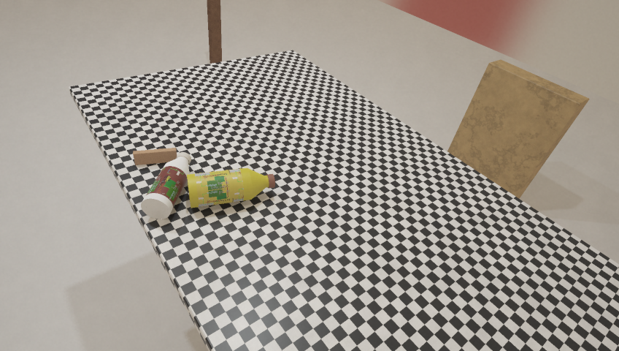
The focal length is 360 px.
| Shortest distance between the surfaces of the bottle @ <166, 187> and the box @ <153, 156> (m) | 0.017 m |
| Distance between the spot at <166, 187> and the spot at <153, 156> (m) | 0.149 m |
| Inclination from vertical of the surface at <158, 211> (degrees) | 0° |
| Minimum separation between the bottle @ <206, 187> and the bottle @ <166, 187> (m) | 0.005 m |
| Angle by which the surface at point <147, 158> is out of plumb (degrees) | 0° |
